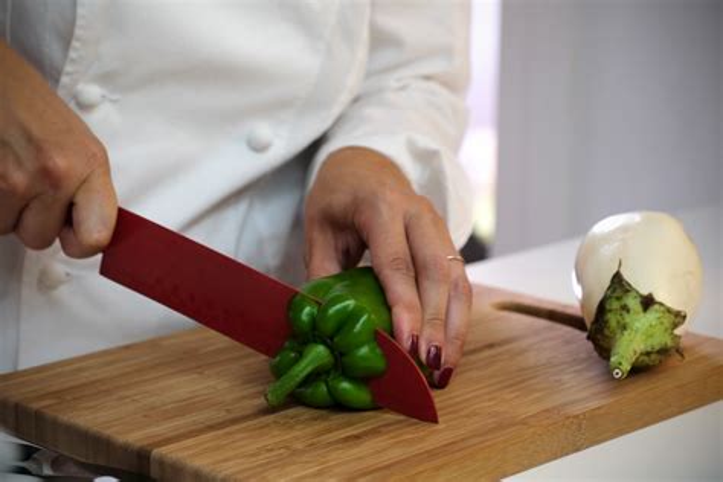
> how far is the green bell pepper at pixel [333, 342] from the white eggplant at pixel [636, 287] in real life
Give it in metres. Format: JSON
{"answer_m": 0.19}
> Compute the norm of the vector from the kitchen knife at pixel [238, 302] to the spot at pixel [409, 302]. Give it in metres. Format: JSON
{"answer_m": 0.10}
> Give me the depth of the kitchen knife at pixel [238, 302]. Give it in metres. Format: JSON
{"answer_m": 1.18}
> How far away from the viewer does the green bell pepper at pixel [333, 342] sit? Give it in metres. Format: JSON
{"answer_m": 1.16}
